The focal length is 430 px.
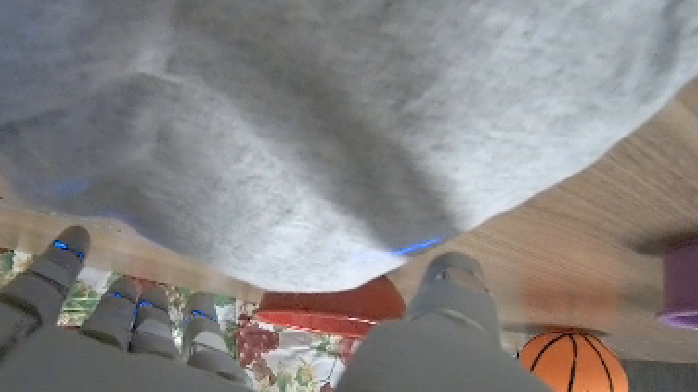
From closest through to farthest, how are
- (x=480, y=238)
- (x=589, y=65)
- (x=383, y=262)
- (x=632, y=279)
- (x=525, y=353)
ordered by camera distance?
(x=589, y=65)
(x=383, y=262)
(x=480, y=238)
(x=632, y=279)
(x=525, y=353)

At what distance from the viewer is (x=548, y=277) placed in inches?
16.30

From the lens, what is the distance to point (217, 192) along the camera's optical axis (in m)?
0.11

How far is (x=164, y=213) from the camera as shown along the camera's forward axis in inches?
4.86

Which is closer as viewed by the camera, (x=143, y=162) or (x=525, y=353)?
(x=143, y=162)

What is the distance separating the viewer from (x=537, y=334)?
72.8 cm

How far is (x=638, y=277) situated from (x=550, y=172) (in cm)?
31.6

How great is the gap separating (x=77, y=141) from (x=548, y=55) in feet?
0.33

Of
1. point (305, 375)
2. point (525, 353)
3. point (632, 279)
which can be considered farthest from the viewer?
point (305, 375)

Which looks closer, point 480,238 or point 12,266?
point 480,238

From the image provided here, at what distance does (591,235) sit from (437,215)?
217 mm

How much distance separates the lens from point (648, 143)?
0.682ft

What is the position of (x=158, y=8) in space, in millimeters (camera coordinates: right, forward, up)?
(-35, 77, 32)

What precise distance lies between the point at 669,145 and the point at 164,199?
0.637 ft

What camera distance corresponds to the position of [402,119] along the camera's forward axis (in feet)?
0.34

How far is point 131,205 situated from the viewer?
122 millimetres

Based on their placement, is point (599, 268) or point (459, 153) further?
point (599, 268)

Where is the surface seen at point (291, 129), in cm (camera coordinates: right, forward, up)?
(-1.4, 10.0, 1.4)

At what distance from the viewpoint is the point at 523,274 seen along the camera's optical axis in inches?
16.07

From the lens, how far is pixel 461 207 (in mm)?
127

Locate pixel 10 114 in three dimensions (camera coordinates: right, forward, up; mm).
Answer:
(-67, 74, 16)

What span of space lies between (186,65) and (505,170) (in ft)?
0.26

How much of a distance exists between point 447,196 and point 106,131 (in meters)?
0.09
